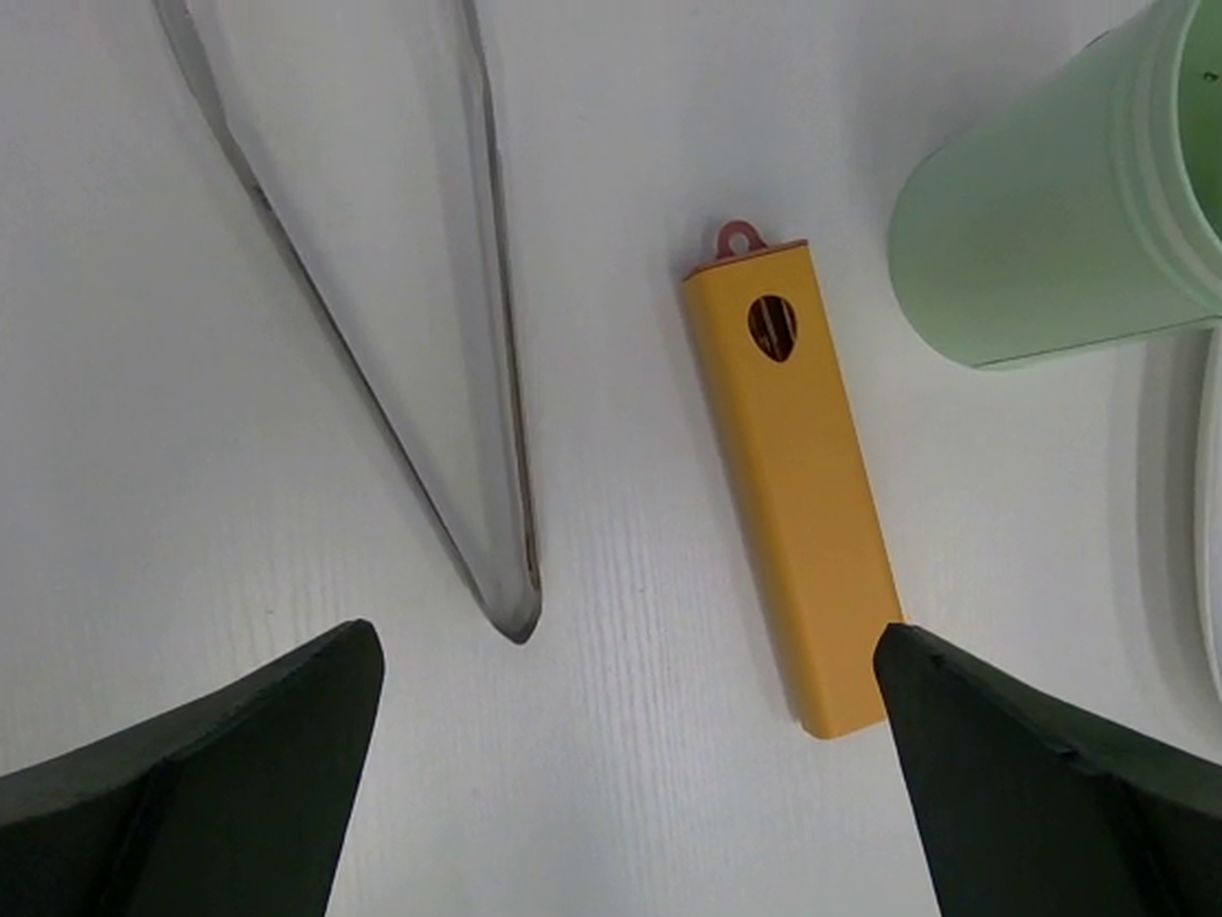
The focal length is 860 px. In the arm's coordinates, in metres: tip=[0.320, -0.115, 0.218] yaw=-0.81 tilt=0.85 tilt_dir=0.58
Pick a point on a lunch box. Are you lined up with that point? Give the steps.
Lunch box: pixel (1082, 220)
Where the gripper would land if it went straight down: (536, 564)
Offset right in the image ≈ 0.158 m
Offset up in the image ≈ 0.116 m
Image right, in the arm's axes = (cos(yaw), sin(yaw)) = (cos(-0.81), sin(-0.81)) = (0.689, -0.724)
Image up, in the arm's axes = (-sin(yaw), cos(yaw)) = (0.724, 0.689)
Move = offset right × image right + offset up × image up = 0.158 × (0.689, -0.724) + 0.116 × (0.724, 0.689) = (0.193, -0.034) m
Target = tip + move = (0.320, -0.115) + (0.193, -0.034) = (0.513, -0.149) m
Distance to move = √(0.193² + (-0.034)²) = 0.196 m
Lined up (within 0.02 m)? 0.196 ≥ 0.02, so no
